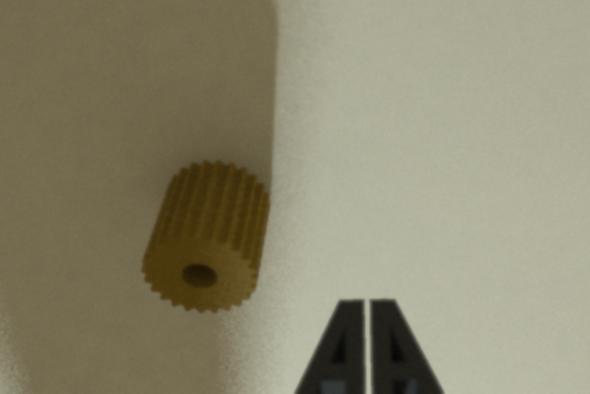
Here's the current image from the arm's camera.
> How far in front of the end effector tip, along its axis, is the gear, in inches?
Around 0.5 in.
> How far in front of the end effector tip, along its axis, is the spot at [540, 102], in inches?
Around 1.3 in.
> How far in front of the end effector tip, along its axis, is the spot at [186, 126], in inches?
Around 1.4 in.
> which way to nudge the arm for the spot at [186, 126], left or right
Left.
